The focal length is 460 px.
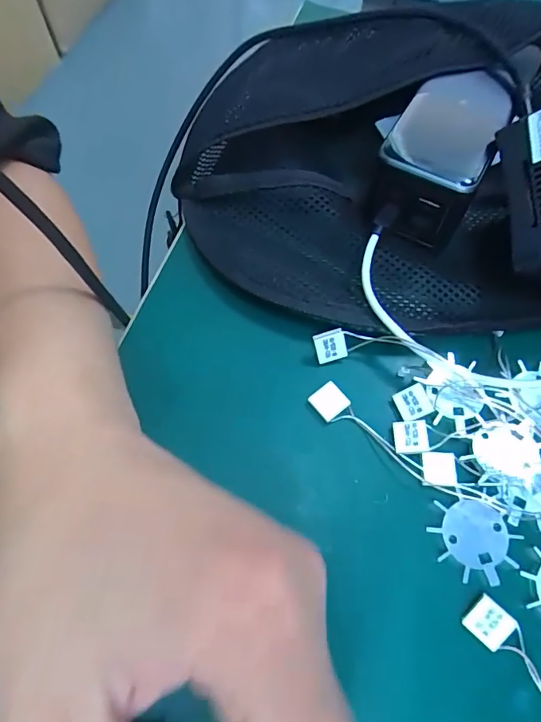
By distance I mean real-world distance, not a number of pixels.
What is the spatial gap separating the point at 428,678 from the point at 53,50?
1593mm

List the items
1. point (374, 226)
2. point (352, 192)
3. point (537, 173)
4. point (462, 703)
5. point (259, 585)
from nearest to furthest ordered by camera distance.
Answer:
point (259, 585), point (462, 703), point (537, 173), point (374, 226), point (352, 192)

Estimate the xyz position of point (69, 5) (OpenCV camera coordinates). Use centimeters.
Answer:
(-47.8, -84.5, 109.7)

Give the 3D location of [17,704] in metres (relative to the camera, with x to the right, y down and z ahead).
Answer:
(-0.055, 0.075, 0.101)

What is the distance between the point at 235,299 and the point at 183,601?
0.570 feet

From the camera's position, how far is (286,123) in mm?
271

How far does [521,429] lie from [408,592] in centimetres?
9.3

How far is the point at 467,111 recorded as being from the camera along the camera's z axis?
0.262 m

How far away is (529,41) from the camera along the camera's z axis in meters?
0.260

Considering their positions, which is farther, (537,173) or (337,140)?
(337,140)

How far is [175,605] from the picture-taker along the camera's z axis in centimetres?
10.0

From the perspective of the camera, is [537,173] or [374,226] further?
[374,226]

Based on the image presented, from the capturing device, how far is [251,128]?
273 millimetres

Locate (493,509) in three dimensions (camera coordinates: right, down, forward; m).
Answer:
(0.101, 0.068, 0.209)

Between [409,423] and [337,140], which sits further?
[337,140]

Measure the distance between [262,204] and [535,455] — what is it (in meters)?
0.199

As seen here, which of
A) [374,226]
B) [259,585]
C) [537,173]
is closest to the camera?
[259,585]

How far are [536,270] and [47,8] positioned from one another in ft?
4.534

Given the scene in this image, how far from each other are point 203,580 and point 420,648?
0.462ft

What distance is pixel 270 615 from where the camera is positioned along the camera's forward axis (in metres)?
0.096

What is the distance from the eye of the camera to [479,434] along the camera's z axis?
0.219m

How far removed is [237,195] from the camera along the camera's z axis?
0.275 m

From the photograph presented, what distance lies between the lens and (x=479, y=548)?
0.203m
